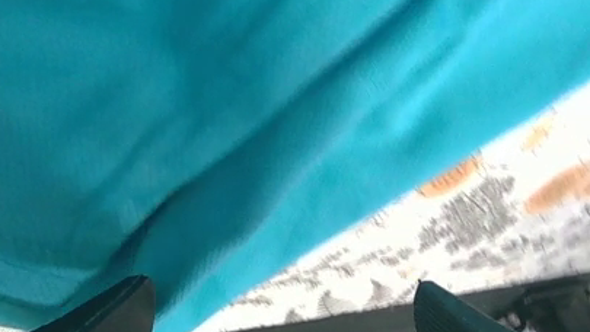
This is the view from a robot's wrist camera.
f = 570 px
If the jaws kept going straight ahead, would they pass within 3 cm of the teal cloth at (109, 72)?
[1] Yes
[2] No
2
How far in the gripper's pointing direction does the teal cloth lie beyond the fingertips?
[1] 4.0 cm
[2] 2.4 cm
2
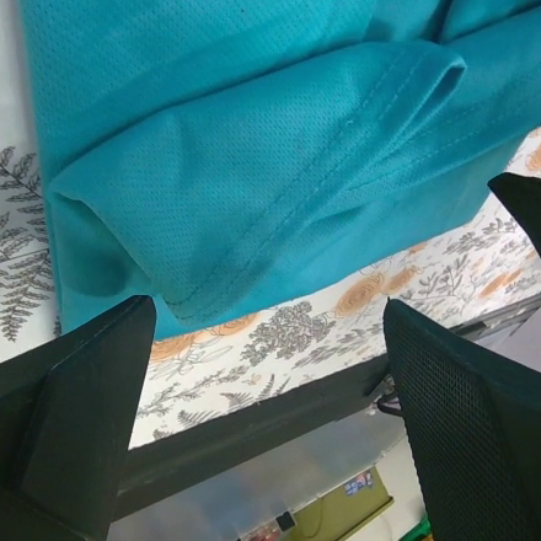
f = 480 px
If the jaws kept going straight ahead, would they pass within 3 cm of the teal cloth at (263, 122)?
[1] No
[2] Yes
1
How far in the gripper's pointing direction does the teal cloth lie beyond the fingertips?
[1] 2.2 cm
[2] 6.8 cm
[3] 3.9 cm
3
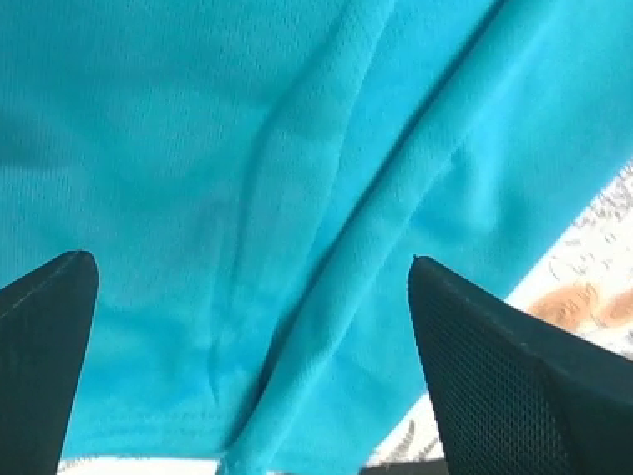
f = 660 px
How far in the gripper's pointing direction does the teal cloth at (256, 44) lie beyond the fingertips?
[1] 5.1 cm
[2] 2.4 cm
1
